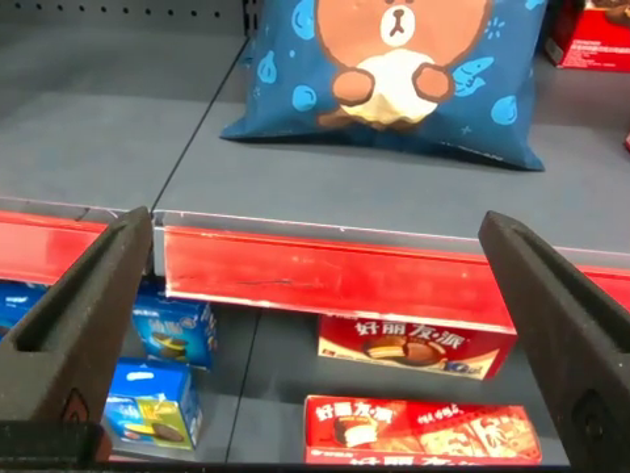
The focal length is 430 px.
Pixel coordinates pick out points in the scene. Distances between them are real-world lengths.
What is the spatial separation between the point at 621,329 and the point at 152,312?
0.55m

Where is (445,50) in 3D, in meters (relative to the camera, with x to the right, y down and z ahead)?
(0.076, -0.109, 0.256)

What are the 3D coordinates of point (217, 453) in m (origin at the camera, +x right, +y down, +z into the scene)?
(-0.127, 0.281, 0.546)

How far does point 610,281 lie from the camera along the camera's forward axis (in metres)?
0.23

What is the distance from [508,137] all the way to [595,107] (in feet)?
0.50

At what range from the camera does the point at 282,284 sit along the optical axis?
0.776 feet

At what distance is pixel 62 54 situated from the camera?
0.41 meters

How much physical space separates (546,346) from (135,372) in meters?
0.50

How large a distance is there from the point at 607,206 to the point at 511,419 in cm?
32.6

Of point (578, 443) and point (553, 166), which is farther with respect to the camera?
point (553, 166)

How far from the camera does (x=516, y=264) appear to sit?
0.11 meters

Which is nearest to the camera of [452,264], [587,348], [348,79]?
[587,348]

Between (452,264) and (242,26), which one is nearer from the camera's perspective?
(452,264)

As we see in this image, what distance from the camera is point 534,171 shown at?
0.952 feet

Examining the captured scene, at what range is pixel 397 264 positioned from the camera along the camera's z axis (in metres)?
0.23

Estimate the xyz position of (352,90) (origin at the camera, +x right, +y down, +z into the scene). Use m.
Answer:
(0.022, -0.089, 0.264)

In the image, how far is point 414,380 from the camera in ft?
2.13

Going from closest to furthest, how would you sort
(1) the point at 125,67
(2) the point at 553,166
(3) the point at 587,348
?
(3) the point at 587,348 < (2) the point at 553,166 < (1) the point at 125,67

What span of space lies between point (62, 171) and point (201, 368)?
43.9 cm

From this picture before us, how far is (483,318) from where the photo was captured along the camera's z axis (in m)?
0.24

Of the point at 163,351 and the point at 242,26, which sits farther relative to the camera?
the point at 163,351

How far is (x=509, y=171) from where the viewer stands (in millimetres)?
289

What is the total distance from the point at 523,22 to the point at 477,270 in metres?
0.14
